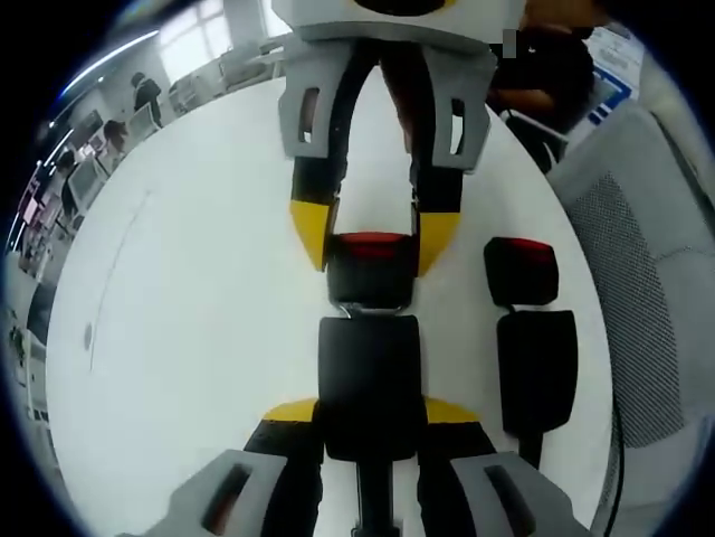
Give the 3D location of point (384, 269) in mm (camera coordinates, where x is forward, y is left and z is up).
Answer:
(128, -10, 8)

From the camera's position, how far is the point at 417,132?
102 mm

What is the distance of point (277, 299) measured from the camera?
143 millimetres

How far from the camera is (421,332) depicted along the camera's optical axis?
0.437 ft

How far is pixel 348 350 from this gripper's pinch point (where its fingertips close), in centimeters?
2.9

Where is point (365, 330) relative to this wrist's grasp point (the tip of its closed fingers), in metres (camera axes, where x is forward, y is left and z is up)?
(0.001, 0.004, 0.035)

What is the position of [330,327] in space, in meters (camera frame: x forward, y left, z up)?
(0.118, 0.019, -0.022)

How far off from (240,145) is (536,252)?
33.0cm

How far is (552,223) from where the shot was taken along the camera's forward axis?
6.77 inches

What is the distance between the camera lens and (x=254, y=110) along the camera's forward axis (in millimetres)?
291

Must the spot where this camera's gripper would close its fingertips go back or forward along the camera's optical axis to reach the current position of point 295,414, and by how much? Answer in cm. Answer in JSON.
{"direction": "back", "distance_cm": 2.9}

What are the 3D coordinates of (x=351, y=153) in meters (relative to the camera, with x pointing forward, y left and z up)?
(0.207, 0.015, 0.128)

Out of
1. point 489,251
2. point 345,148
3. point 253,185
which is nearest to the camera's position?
point 345,148

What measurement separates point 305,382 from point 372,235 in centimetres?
9.1

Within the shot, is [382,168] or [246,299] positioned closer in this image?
[246,299]

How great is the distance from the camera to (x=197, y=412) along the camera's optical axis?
10.7 centimetres

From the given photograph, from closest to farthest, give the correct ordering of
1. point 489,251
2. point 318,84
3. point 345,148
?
point 318,84 < point 345,148 < point 489,251

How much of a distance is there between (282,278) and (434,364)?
0.359 feet

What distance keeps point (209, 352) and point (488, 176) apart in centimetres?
28.1

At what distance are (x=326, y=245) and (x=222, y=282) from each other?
0.09 meters

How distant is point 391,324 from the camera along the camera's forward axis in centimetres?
11.7

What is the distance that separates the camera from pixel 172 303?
0.465 ft

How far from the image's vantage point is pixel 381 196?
0.18m

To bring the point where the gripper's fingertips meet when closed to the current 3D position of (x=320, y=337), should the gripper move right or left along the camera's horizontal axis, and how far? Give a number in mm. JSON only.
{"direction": "left", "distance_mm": 27}

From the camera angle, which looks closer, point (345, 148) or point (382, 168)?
point (345, 148)

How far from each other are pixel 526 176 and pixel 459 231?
0.14 meters
